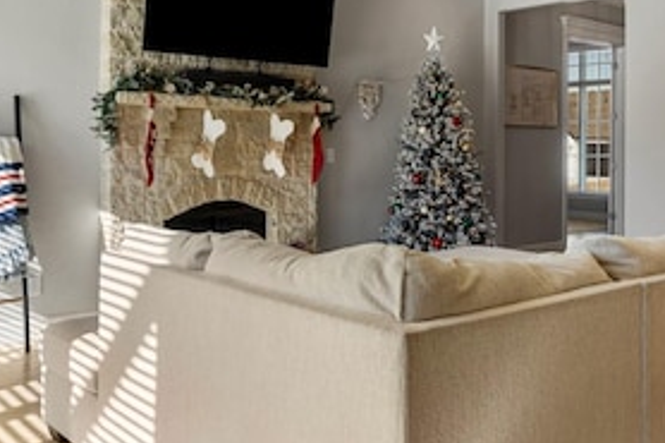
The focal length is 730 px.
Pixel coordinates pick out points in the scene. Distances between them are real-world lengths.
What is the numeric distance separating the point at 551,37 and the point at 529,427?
22.0ft

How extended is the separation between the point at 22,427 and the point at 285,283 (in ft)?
6.92

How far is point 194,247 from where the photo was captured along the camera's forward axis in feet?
7.75

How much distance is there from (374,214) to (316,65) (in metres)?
1.52

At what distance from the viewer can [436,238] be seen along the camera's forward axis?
236 inches

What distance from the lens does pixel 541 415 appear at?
5.91 feet

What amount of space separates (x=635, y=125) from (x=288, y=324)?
203 inches

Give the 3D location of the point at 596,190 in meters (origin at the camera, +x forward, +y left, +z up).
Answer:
(10.69, -4.01, 0.48)

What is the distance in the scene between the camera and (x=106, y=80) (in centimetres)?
487

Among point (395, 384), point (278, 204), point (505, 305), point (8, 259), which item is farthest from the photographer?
point (278, 204)

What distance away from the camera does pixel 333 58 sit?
6.14 m

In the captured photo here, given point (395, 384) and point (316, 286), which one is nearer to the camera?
point (395, 384)

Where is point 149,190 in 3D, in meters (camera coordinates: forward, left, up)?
(5.08, 1.24, 0.23)

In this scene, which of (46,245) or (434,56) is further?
(434,56)

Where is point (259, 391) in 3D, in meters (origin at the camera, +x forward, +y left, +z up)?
(1.89, 0.18, -0.42)

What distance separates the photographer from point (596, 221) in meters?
10.5

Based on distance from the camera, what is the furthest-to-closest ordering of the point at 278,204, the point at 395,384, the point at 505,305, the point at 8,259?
the point at 278,204 → the point at 8,259 → the point at 505,305 → the point at 395,384

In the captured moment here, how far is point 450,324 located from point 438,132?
181 inches

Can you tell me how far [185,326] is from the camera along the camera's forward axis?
221 centimetres

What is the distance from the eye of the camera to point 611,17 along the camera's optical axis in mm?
8448

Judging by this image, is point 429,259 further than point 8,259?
No

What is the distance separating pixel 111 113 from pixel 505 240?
418cm

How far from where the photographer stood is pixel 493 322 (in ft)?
5.53
